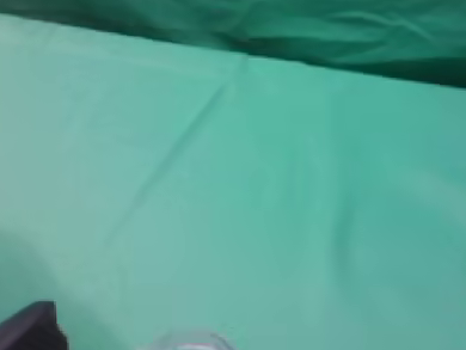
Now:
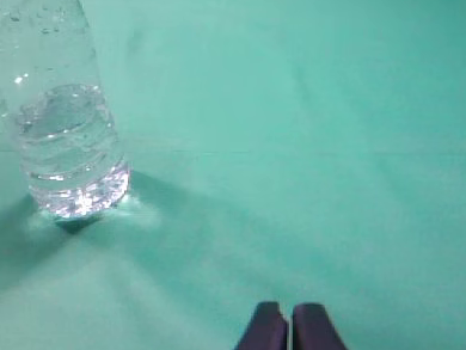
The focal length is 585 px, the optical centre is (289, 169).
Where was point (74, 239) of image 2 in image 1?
out of view
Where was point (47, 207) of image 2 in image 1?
out of view
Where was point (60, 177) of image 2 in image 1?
out of view
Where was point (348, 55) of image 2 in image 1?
out of view
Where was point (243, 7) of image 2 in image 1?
out of view
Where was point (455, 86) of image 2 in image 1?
out of view
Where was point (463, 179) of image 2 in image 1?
out of view
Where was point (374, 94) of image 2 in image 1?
out of view
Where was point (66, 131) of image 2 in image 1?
out of view
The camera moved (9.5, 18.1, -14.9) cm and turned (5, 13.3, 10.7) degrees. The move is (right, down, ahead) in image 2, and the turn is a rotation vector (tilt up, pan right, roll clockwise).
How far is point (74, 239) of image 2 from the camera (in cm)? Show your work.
Same point in image 1: out of view, so can't triangulate
Depth: about 32.8 cm
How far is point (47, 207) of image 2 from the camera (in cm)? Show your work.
Same point in image 1: out of view, so can't triangulate
Depth: about 33.2 cm
